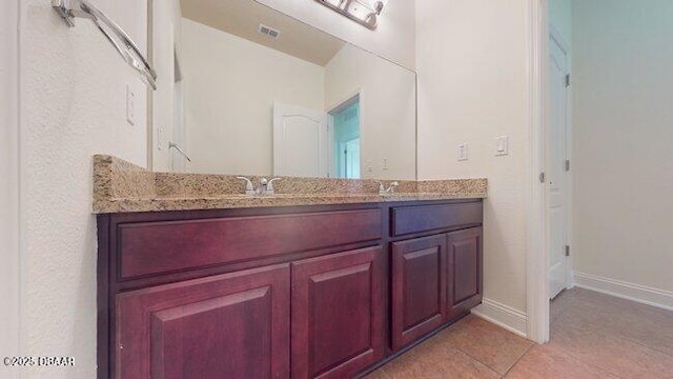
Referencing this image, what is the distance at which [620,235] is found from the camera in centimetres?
218

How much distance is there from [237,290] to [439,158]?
1.72 meters

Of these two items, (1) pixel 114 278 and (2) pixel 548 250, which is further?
(2) pixel 548 250

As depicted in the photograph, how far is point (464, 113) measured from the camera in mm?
1896

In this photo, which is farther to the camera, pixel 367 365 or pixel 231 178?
pixel 231 178

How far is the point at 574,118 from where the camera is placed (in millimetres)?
2406

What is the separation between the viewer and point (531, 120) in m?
1.55

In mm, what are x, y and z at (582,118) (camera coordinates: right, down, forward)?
(2108, -609, 2365)

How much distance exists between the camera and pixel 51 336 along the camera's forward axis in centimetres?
49

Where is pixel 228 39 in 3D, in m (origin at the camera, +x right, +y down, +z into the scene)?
(-0.56, -0.78, 1.44)

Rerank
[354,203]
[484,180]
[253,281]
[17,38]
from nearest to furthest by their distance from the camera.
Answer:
[17,38] < [253,281] < [354,203] < [484,180]

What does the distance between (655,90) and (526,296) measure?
6.15 ft

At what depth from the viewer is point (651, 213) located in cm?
203

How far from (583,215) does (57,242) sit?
3.24 meters

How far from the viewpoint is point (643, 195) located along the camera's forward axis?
2072mm

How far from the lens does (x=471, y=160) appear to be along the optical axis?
186 cm

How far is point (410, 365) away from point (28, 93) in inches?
62.1

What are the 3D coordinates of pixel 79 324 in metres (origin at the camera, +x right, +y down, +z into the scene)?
(-0.55, 0.29, 0.59)

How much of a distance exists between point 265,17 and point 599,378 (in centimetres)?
239

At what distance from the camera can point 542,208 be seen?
1.54 metres

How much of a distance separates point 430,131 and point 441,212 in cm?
89

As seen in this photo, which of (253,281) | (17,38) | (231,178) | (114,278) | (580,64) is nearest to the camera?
(17,38)

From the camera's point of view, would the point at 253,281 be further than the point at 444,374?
No
